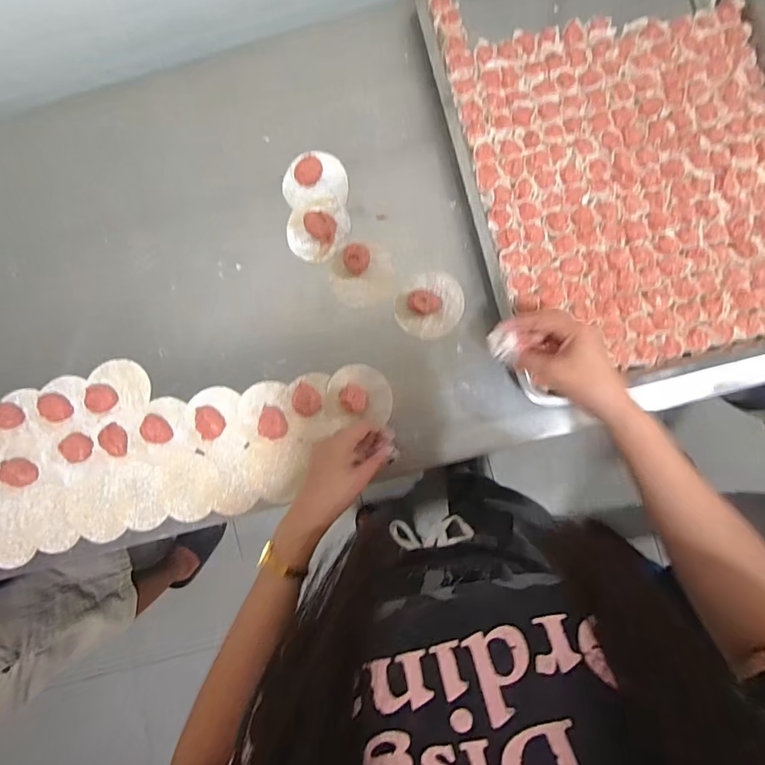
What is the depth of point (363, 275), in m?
0.55
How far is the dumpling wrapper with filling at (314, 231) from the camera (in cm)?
56.5
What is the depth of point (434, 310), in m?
0.54
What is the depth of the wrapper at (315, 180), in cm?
57.6
